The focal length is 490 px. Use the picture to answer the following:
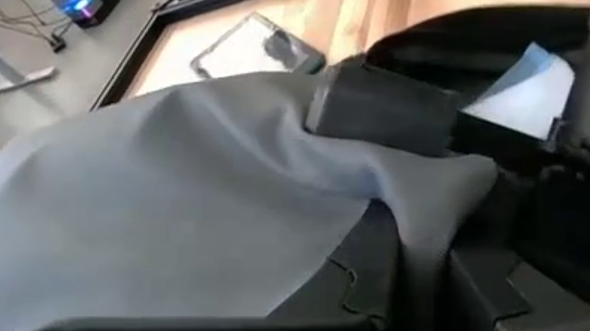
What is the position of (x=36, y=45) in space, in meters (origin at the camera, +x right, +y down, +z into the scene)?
(-1.879, -0.895, 3.793)

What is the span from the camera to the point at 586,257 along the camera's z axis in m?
0.112

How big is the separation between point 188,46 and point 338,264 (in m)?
0.660

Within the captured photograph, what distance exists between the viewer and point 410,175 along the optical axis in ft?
0.305

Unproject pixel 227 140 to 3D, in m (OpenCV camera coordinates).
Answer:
(-0.018, -0.007, 0.138)

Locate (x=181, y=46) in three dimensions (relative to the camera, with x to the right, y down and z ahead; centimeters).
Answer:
(-15.7, -16.8, 70.0)

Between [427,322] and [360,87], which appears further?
[360,87]

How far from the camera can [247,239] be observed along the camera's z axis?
12.7 centimetres

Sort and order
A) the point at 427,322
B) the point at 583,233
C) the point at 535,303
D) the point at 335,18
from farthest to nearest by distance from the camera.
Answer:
the point at 335,18, the point at 583,233, the point at 427,322, the point at 535,303

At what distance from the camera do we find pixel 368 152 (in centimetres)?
10.7

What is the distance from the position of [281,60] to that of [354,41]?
0.286 feet

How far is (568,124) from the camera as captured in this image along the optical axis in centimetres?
11.8

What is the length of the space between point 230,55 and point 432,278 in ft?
1.859

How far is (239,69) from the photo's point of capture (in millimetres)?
583

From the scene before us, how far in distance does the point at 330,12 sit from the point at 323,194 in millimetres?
491

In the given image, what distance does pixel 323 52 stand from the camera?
52.0 centimetres

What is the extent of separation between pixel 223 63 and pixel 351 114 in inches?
20.28

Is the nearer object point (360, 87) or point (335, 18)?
point (360, 87)

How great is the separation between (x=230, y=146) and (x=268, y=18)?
20.85 inches

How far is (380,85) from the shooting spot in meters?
0.116

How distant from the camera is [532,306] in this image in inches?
2.28

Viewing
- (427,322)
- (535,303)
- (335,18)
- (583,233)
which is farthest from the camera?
(335,18)
